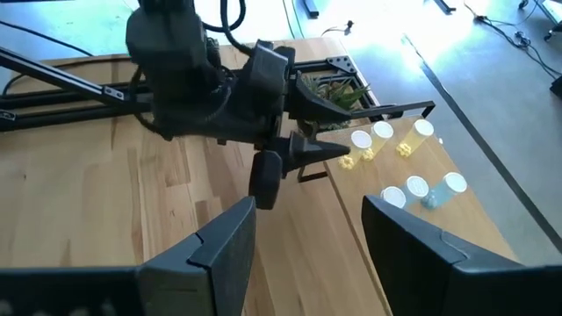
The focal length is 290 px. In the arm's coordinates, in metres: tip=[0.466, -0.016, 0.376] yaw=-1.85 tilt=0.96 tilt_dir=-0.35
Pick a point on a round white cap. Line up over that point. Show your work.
Round white cap: at (455, 181)
Spot straight below the gripper: (265, 312)
Error right in the image ≈ 0.210 m
Error up in the image ≈ 0.121 m
Image right, in the arm's axes = (cos(yaw), sin(yaw)) = (cos(-1.85), sin(-1.85)) = (-0.276, -0.961)
Image up, in the arm's axes = (-sin(yaw), cos(yaw)) = (0.961, -0.276)
Move = error right · image right + error up · image up = 0.210 · (-0.276, -0.961) + 0.121 · (0.961, -0.276) = (0.058, -0.235) m
Goal = tip + move = (0.466, -0.016) + (0.058, -0.235) = (0.524, -0.251) m
Distance to move = √(0.058² + (-0.235)²) = 0.242 m
Lined up before the move (within 0.02 m)? 0.242 ≥ 0.02, so no
